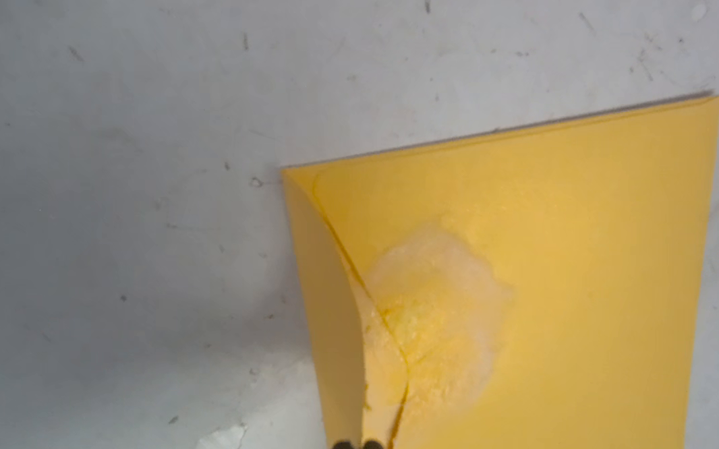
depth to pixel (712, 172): 0.121 m
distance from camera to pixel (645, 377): 0.138 m
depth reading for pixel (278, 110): 0.096 m
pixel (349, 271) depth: 0.108 m
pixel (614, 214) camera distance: 0.119 m
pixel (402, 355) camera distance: 0.118 m
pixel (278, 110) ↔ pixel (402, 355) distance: 0.065 m
